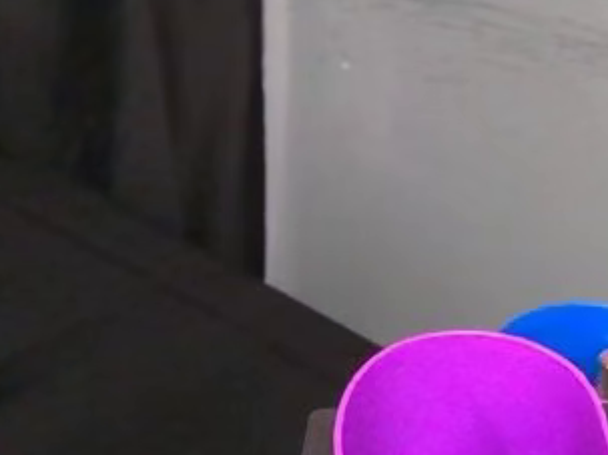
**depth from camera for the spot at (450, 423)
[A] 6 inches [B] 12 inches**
[A]

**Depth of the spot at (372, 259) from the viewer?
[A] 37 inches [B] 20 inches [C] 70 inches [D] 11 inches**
[A]

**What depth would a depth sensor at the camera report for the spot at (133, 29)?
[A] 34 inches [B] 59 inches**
[A]

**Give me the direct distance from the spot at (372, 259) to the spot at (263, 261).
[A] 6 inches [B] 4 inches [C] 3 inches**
[A]

